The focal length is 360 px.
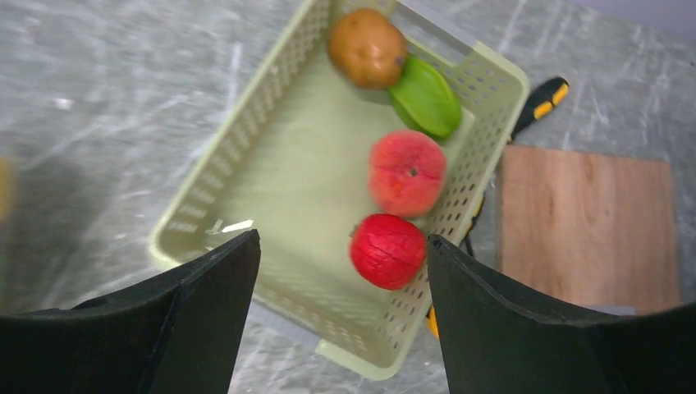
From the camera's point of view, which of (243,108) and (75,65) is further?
(75,65)

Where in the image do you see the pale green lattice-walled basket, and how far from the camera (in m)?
[196,201], 0.289 m

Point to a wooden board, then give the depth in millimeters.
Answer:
(586,222), 394 millimeters

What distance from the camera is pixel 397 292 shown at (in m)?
0.341

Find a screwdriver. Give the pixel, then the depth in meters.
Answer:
(538,96), 0.391 meters

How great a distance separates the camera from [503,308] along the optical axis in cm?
7.3

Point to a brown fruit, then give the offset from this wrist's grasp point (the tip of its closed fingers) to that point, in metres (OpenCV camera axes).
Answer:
[368,48], offset (0.018, -0.147, 0.162)

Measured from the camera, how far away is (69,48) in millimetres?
336

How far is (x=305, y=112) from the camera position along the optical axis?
1.199 feet

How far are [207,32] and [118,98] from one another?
0.355ft

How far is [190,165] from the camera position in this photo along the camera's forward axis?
1.123 feet

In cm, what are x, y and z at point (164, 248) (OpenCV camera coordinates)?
(-13.9, 3.9, 25.9)

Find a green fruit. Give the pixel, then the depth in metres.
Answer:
[423, 96], 0.340 metres

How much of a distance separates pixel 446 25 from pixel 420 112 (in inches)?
3.06

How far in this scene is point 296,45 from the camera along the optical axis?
12.45 inches

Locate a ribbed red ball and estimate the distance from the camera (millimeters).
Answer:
(387,250), 297 millimeters

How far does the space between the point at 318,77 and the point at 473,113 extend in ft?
0.566

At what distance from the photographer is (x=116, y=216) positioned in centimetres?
32.6

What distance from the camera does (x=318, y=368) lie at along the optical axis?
0.339 meters

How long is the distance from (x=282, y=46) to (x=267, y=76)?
0.027 meters

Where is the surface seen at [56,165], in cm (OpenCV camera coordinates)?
(-27.3, -2.7, 32.2)

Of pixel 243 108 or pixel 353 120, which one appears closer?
pixel 243 108

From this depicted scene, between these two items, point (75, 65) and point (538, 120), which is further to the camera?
point (538, 120)
